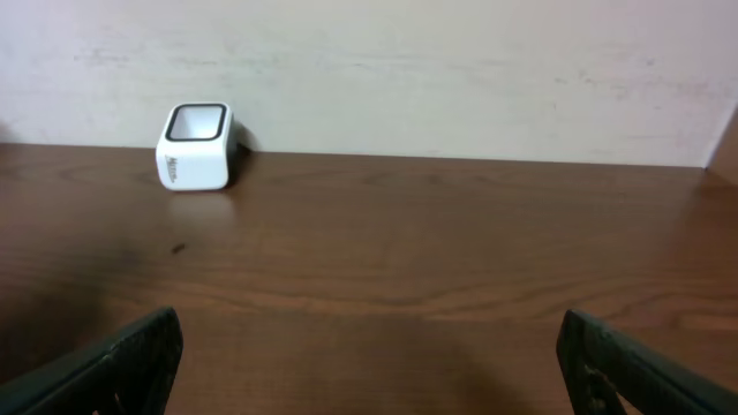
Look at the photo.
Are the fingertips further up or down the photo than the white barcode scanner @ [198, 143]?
Down.
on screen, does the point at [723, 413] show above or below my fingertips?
Below.
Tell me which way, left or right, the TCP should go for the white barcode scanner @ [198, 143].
Left.
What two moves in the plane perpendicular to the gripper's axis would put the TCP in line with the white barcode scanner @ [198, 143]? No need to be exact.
Left 21 cm, down 5 cm.
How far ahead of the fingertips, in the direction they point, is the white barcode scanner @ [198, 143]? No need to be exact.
39 cm.
